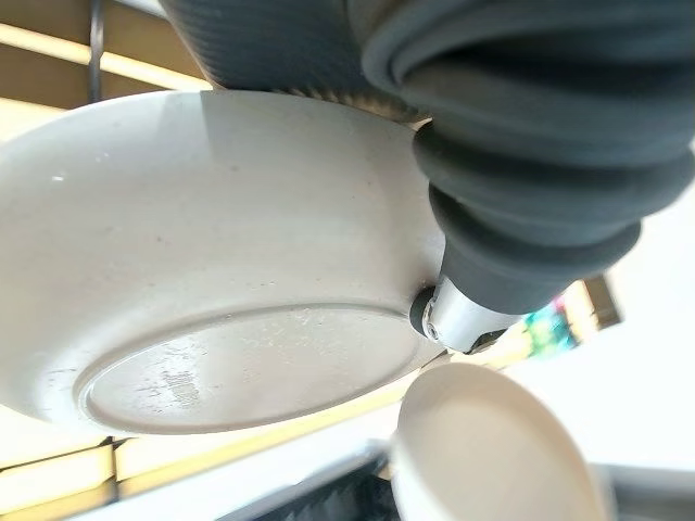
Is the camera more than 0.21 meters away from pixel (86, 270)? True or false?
False
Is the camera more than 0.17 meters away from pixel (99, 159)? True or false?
False
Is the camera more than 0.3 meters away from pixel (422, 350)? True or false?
False
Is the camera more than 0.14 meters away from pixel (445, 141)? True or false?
False
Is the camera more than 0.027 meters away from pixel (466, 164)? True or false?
True
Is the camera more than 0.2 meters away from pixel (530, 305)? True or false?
False
